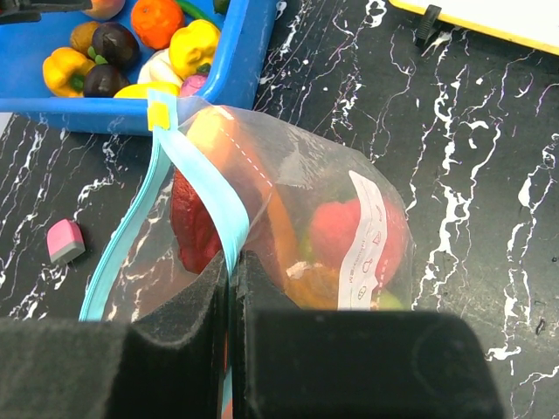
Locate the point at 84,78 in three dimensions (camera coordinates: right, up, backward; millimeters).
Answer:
(-274, 183, -512)

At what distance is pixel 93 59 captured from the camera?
530 mm

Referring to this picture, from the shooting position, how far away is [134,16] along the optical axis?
0.501 meters

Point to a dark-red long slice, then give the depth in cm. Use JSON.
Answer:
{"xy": [190, 218], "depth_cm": 19.4}

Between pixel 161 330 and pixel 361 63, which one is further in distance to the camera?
pixel 361 63

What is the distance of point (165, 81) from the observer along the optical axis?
18.32 inches

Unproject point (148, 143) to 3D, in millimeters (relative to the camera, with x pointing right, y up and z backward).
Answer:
(-178, 89, -503)

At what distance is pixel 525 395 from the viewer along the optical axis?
304mm

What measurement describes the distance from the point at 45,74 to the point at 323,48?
15.33 inches

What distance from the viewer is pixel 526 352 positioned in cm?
31.2

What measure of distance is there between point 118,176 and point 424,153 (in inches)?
15.05

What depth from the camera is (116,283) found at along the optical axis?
8.20 inches

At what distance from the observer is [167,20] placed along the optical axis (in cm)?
49.4

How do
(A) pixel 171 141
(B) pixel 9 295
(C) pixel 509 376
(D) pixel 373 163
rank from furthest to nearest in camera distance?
1. (B) pixel 9 295
2. (D) pixel 373 163
3. (C) pixel 509 376
4. (A) pixel 171 141

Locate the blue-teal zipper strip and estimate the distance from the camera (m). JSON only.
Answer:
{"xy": [206, 188], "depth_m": 0.139}

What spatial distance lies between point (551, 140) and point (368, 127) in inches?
6.36

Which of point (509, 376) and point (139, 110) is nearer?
point (509, 376)

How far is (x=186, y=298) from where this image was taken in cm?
9.4

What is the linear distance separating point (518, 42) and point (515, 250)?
7.51 inches
